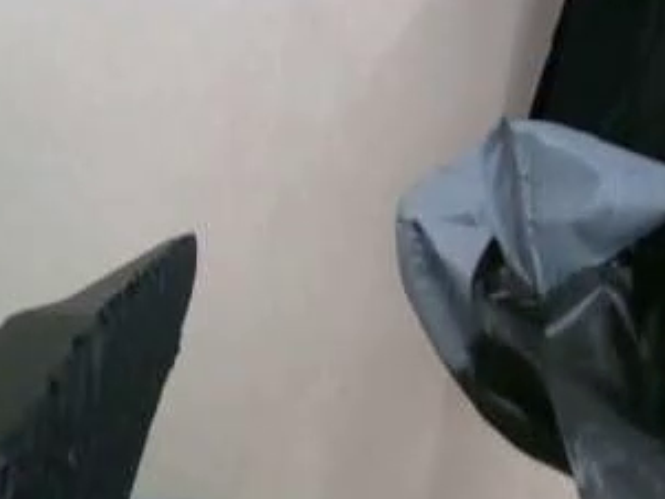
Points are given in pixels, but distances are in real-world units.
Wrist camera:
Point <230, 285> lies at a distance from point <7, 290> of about 0.145 metres.
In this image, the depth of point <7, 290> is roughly 0.500 metres.
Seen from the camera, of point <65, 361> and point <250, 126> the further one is point <250, 126>.
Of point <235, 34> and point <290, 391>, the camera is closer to point <235, 34>.
